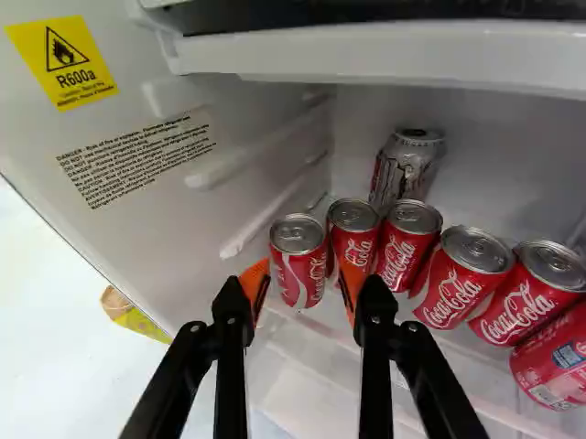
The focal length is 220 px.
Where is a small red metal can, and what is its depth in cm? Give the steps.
Position in the image: (298, 235)
Endpoints: (272, 260), (325, 260)
Size in the image = 325 - 272 = 53 px
Real size: about 5.0 cm
Depth = focal length * real size / size in the image = 220 * 5.0 / 53 = 20.8 cm
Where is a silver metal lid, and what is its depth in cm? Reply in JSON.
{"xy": [472, 247], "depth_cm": 18.3}
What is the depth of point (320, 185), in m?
0.384
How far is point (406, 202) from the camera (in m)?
0.233
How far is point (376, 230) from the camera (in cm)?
21.8
